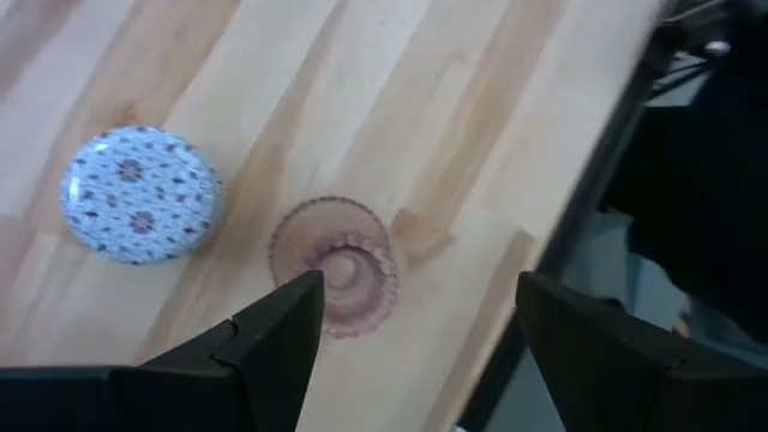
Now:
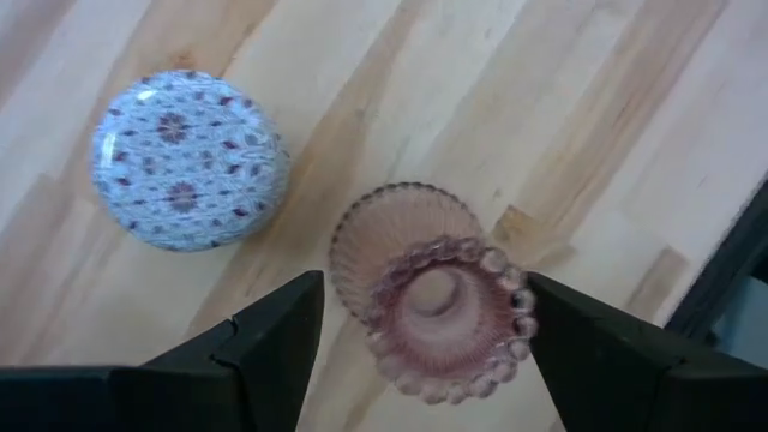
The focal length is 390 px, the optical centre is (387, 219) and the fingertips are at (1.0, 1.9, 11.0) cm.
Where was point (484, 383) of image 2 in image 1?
[366, 322]
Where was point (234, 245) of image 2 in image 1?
[186, 256]
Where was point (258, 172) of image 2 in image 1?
[201, 199]
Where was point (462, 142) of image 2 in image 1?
[361, 162]
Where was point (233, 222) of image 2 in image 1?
[184, 238]
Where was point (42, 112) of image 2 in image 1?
[1, 161]
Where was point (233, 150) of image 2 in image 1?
[180, 184]
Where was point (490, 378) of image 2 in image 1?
[369, 318]
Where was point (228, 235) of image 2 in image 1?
[181, 249]
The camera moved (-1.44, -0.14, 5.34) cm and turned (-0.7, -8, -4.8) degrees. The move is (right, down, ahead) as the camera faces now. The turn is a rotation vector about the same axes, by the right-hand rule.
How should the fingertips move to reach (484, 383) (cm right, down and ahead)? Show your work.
Same point in image 1: (366, 322)
Lens distortion: small
With the camera's turn undone = (366, 322) rotated by (0.7, 8, 4.8) degrees = (412, 317)
Disparity in x = 412 - 484 = -72 px
Pixels from centre = 412 - 387 = 25 px
Depth = (focal length · move right - pixels from centre · move ahead) / disparity = (390 · (-1.44) - 25 · 5.34) / (-72) = (-561.6 - 133.5) / (-72) = -695.1 / (-72) = 9.7 cm
Right of the camera = (x - centre x) · depth / focal length = (484 - 387) · 9.7 / 390 = 2.4 cm
Down from the camera = (y - centre y) · depth / focal length = (383 - 219) · 9.7 / 390 = 4.1 cm
From the fingertips = (right, down, depth) - fingertips = (2.4, 4.1, 9.7) - (1.0, 1.9, 11.0) = (1.4, 2.2, -1.3) cm
Between the fingers? maybe
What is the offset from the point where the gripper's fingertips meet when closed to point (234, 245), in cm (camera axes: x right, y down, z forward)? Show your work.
Same point in image 1: (186, 256)
Lens distortion: small, but there's too little parallax to triangulate reliably
Estimated depth ≈ 17.1 cm
Right of the camera = (x - centre x) · depth / focal length = (234 - 387) · 17.1 / 390 = -6.7 cm
Down from the camera = (y - centre y) · depth / focal length = (245 - 219) · 17.1 / 390 = 1.1 cm
From the fingertips = (right, down, depth) - fingertips = (-6.7, 1.1, 17.1) - (1.0, 1.9, 11.0) = (-7.7, -0.8, 6.1) cm
Between the fingers? no
